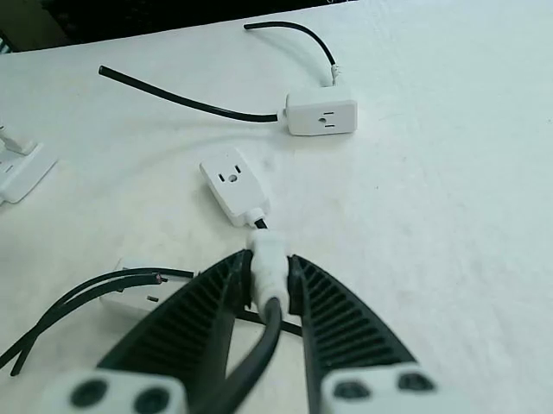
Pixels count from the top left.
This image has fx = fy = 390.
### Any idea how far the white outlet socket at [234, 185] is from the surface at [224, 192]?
0.3 inches

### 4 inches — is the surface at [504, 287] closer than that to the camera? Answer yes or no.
no

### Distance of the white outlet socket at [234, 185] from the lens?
9.9 inches

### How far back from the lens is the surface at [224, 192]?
9.8 inches

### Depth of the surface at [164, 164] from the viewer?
11.6 inches

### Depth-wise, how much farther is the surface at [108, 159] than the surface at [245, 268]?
6.8 inches

